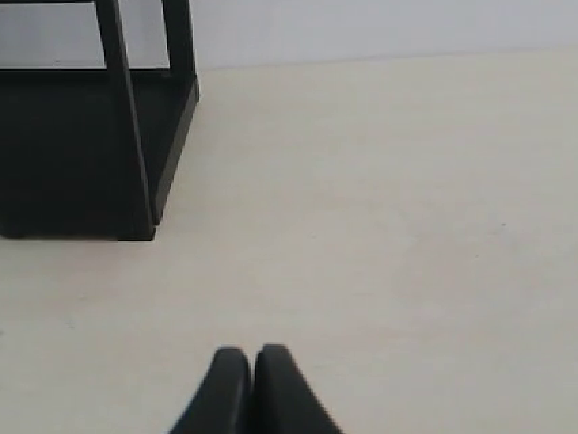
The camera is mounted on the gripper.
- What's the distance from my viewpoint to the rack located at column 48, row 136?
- 53.5 cm
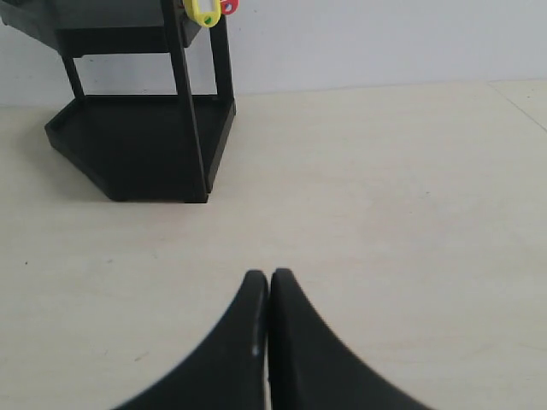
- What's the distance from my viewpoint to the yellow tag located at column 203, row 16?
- 36.7 cm
